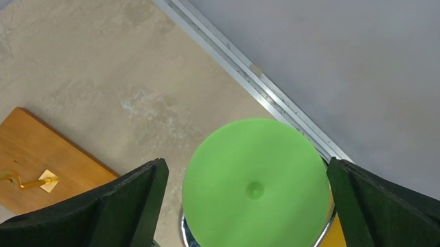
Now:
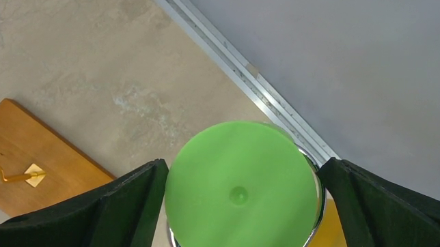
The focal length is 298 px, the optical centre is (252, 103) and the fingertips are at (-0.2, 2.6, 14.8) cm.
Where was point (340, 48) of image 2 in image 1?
[341, 47]
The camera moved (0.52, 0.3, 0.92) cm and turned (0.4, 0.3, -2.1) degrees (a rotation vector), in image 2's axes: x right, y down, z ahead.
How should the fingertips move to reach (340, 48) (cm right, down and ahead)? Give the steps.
In image 1: (341, 47)
Lens distortion: small
With the camera's turn undone = (341, 47) rotated by (-0.4, -0.3, 2.1) degrees = (341, 52)
Parallax in y = 52 - 48 = 4 px, too small to triangulate
Estimated depth ~ 30.5 cm
Right of the camera = (x - centre x) * depth / focal length = (340 - 252) * 30.5 / 298 = 9.0 cm
Down from the camera = (y - centre y) * depth / focal length = (48 - 103) * 30.5 / 298 = -5.6 cm
From the fingertips = (right, down, depth) - fingertips = (9.0, -5.6, 30.5) - (-0.2, 2.6, 14.8) = (9.2, -8.2, 15.7) cm
Between the fingers? no
